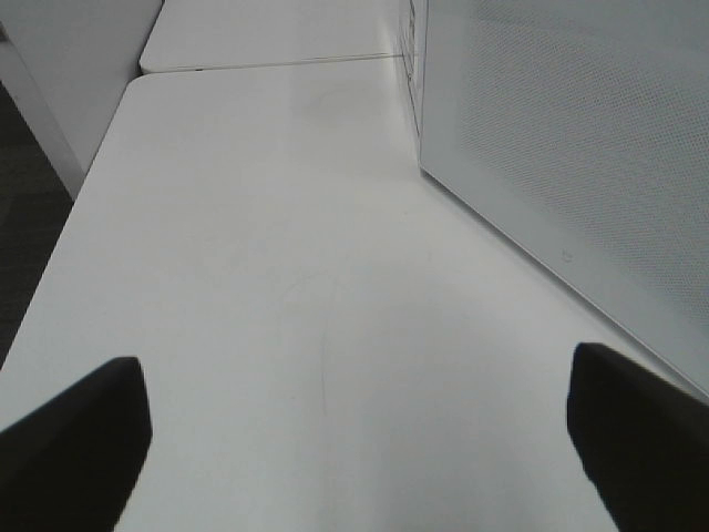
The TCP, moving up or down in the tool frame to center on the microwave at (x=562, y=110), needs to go 2.7 centimeters up.
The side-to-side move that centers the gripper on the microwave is 13.6 centimeters right.
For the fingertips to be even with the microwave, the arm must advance 25.0 centimeters.
